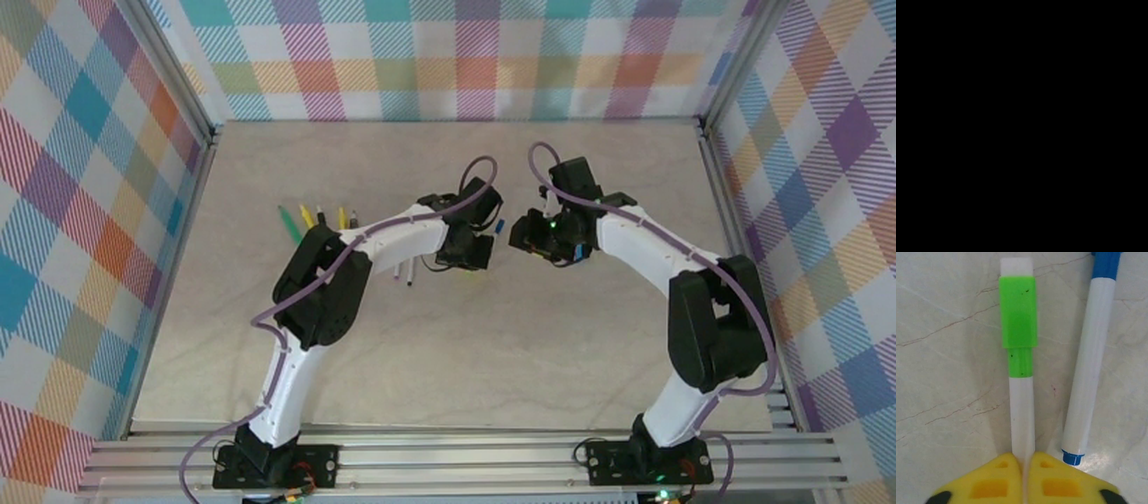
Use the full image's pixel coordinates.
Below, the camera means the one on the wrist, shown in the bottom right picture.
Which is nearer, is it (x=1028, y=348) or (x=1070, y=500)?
(x=1070, y=500)

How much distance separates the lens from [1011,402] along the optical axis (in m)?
0.086

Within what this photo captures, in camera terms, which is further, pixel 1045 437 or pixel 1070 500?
pixel 1045 437

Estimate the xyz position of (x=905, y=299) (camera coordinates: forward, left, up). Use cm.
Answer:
(8.2, 4.3, 2.9)

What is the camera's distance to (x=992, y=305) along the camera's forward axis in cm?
8.6

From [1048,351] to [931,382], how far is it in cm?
4.8

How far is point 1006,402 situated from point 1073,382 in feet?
0.092

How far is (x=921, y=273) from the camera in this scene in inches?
3.23

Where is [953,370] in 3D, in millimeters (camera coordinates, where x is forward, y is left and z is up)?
(87, 27, 3)

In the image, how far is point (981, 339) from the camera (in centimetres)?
8.7

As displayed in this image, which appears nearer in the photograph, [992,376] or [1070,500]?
[1070,500]

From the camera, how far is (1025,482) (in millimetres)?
66

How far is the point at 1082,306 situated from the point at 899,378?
0.077m

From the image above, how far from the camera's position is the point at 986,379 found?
0.089m

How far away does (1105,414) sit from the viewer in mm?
97

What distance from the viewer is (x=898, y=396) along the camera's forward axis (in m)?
0.086

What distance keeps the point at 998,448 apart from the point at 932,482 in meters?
0.030
